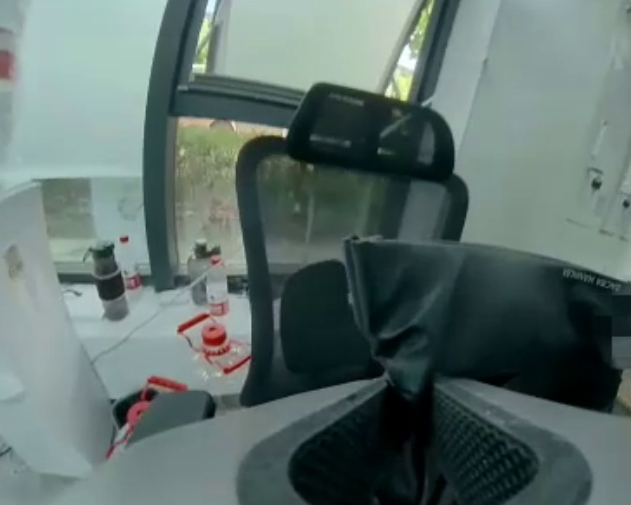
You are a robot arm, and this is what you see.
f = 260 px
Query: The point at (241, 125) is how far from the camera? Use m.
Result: It's roughly 0.925 metres from the lens.
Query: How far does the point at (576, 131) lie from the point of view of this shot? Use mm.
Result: Roughly 353 millimetres from the viewpoint.
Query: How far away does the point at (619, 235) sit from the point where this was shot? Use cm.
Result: It's roughly 52.1 centimetres from the lens.
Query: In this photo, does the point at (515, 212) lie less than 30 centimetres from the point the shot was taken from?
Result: No
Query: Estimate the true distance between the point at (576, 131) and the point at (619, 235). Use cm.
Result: Roughly 57.9 centimetres in a straight line.
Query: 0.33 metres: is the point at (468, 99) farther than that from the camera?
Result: Yes
